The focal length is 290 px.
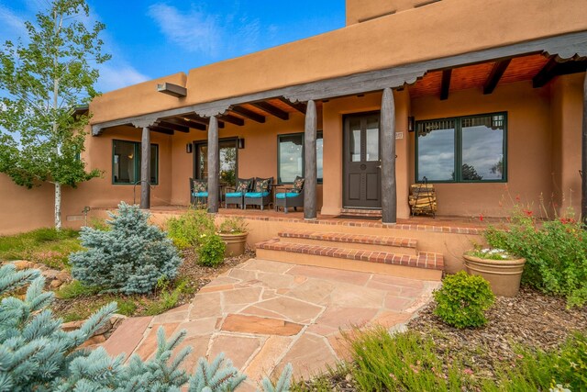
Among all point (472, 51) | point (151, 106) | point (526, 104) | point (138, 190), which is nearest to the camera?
point (472, 51)

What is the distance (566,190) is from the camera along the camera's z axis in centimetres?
468

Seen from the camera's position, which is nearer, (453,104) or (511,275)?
(511,275)

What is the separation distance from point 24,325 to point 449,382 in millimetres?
2092

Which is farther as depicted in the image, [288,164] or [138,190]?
[138,190]

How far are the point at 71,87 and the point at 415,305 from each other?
8.63 meters

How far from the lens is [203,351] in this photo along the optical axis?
2244 millimetres

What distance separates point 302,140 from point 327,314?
217 inches

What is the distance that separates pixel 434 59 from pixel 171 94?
5.27 meters

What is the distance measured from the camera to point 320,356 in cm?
214

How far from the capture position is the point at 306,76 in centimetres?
523

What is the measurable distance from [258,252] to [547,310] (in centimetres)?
364

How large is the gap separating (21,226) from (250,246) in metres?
6.09

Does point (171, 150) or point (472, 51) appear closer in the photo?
point (472, 51)

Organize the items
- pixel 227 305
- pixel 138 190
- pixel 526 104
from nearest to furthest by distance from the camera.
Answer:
pixel 227 305 → pixel 526 104 → pixel 138 190

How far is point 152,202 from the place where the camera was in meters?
9.61

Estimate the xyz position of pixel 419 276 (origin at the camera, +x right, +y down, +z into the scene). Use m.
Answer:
(1.59, 1.02, 3.65)

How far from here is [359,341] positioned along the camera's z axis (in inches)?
83.4

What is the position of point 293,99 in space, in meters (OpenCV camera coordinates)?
(-0.01, -1.80, 5.40)

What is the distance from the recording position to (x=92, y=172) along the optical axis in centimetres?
764

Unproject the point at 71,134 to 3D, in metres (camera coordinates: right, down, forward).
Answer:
(-5.56, -1.54, 7.22)

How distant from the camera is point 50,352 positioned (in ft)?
2.95

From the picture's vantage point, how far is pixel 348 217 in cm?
576
